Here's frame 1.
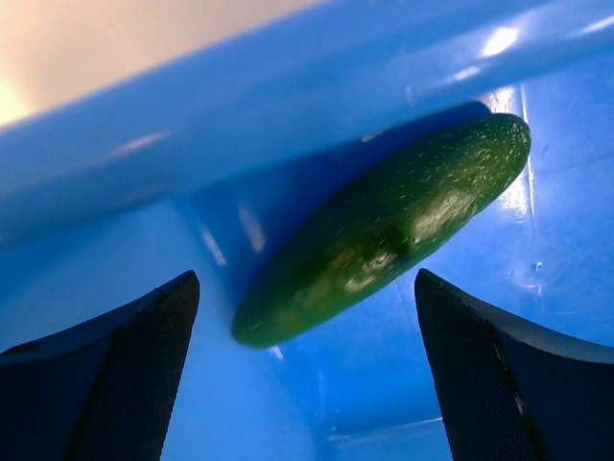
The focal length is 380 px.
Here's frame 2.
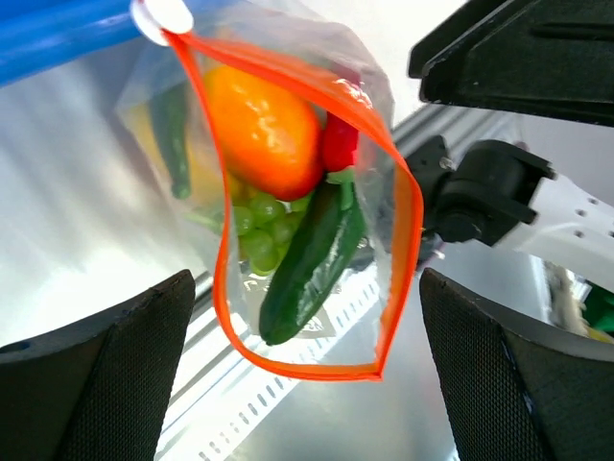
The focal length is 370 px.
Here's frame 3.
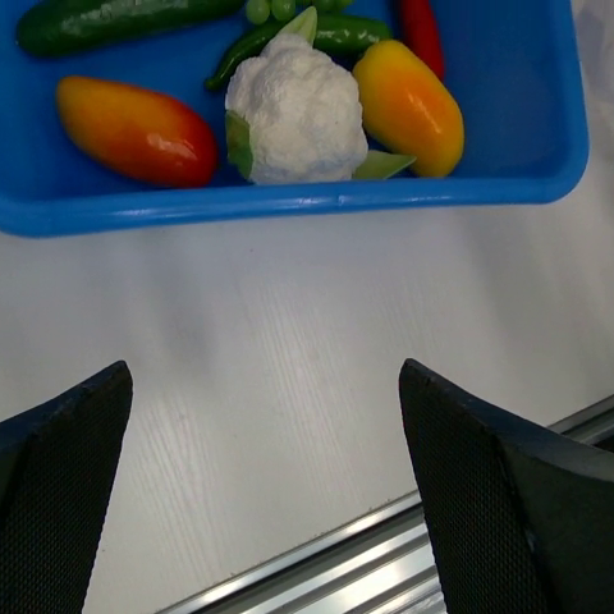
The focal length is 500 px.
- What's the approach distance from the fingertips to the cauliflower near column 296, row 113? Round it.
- The forward offset of the cauliflower near column 296, row 113 from the gripper's fingertips along the tool axis is 0.21 m.
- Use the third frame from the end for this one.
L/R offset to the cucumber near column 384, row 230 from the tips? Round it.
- Measured left/right from the fingertips, the cucumber near column 384, row 230 sits 0.03 m right.
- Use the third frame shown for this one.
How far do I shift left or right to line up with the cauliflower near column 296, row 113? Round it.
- The off-center distance of the cauliflower near column 296, row 113 from the gripper centerline is 0.02 m right.
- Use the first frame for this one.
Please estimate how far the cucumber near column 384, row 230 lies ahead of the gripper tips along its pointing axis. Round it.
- Only counting the approach direction, the cucumber near column 384, row 230 is forward of the fingertip plane by 0.01 m.
